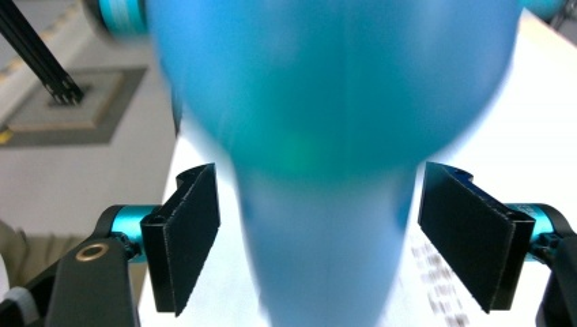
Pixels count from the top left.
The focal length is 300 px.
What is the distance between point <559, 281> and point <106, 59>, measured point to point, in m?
2.21 metres.

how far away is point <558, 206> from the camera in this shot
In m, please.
0.27 metres.

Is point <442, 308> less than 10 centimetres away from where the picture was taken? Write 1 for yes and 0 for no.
0

